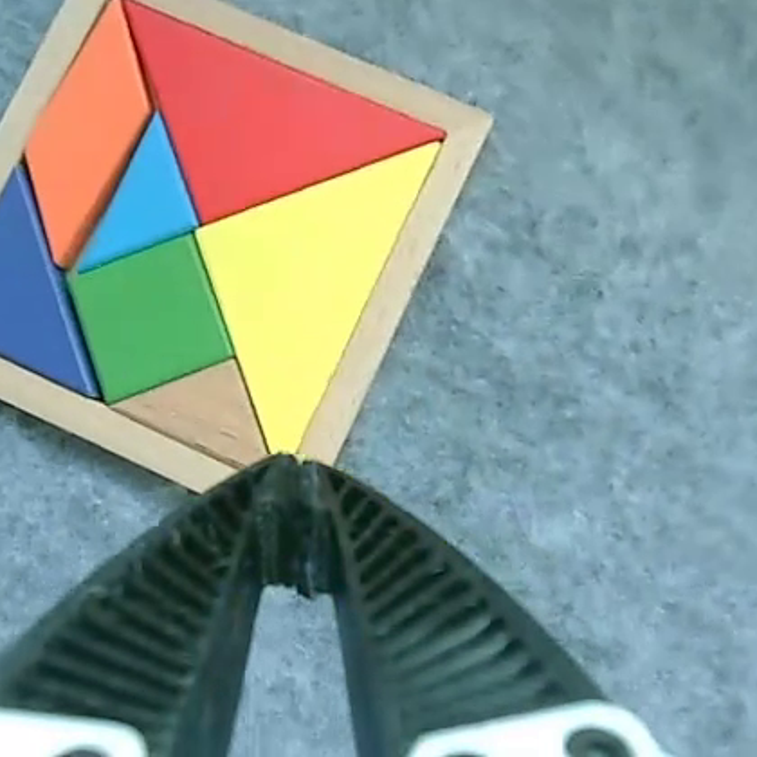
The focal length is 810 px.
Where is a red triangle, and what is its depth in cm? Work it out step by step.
Location: (262, 130)
Edge pixels: (221, 216), (284, 67)
Size in the image = √((284 - 221)² + (216 - 67)²) = 162 px
Real size ≈ 4.4 cm
Depth = focal length × real size / size in the image = 810 × 4.4 / 162 = 22.0 cm
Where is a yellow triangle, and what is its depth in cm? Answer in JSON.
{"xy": [292, 262], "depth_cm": 20.9}
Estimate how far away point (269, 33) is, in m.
0.219
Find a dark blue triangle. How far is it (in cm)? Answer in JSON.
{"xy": [9, 305], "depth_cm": 21.1}
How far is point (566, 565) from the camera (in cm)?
20.4
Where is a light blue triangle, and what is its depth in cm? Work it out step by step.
Location: (148, 211)
Edge pixels: (116, 191), (193, 230)
Size in the image = √((193 - 116)² + (230 - 191)²) = 86 px
Real size ≈ 2.3 cm
Depth = focal length × real size / size in the image = 810 × 2.3 / 86 = 21.7 cm
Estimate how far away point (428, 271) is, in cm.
21.7
